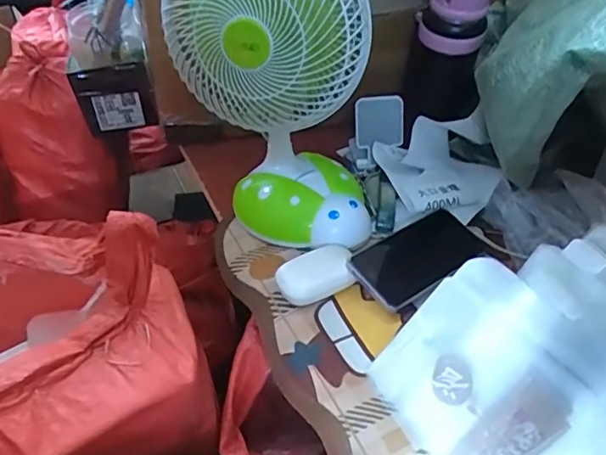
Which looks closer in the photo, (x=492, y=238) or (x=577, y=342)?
(x=577, y=342)

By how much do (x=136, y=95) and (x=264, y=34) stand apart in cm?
38.6

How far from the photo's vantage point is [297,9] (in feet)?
1.553

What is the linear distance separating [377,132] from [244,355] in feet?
1.128

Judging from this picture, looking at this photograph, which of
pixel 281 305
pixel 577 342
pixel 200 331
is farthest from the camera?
pixel 200 331

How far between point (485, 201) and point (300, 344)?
0.300 meters

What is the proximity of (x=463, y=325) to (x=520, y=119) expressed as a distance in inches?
7.10

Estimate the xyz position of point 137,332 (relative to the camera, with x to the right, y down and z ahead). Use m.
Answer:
(-0.152, 0.096, 0.489)

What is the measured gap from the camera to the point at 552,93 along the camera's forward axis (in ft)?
1.242

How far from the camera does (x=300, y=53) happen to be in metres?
0.494

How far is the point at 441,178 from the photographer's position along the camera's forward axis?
2.221 ft

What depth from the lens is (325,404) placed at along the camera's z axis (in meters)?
0.479

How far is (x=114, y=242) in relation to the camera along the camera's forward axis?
44.2 cm

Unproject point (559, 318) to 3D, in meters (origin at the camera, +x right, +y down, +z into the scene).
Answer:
(0.212, 0.075, 0.440)

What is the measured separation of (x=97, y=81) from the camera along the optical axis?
0.780 metres

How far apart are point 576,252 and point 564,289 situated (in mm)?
42

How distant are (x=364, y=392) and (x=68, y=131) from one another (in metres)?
0.680

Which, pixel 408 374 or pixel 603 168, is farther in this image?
pixel 603 168

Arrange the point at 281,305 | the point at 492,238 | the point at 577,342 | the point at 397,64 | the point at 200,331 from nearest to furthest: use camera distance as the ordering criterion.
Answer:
1. the point at 577,342
2. the point at 281,305
3. the point at 492,238
4. the point at 397,64
5. the point at 200,331

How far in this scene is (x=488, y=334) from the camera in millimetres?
453

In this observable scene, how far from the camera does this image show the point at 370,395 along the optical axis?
1.586 feet

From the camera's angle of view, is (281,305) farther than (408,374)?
Yes

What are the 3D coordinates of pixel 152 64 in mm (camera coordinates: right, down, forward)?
(-213, -231, 754)
